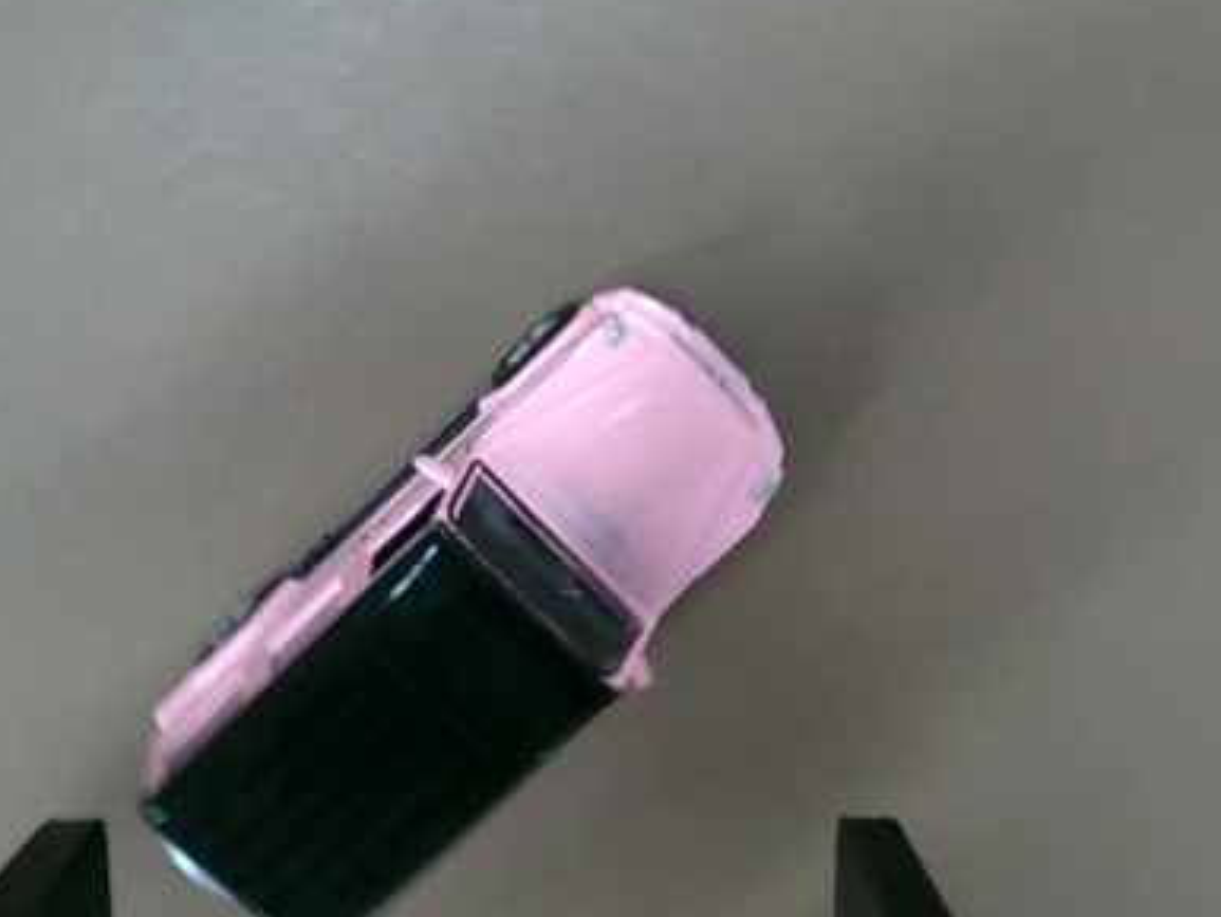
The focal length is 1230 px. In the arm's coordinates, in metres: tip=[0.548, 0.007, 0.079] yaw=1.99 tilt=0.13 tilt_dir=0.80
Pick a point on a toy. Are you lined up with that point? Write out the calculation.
Toy: at (391, 686)
Going straight down, the gripper lands at: (478, 698)
Gap right in the picture ≈ -0.014 m
Gap up in the picture ≈ 0.002 m
Picture right, in the arm's axes = (cos(yaw), sin(yaw)) = (cos(1.99), sin(1.99)) = (-0.407, 0.913)
Picture up, in the arm's axes = (-sin(yaw), cos(yaw)) = (-0.913, -0.407)
Move = gap right × picture right + gap up × picture up = -0.014 × (-0.407, 0.913) + 0.002 × (-0.913, -0.407) = (0.004, -0.014) m
New position = tip + move = (0.548, 0.007) + (0.004, -0.014) = (0.552, -0.007) m
Distance to move = √(0.004² + (-0.014)²) = 0.015 m
Lined up (within 0.02 m)? 0.015 < 0.02, so yes
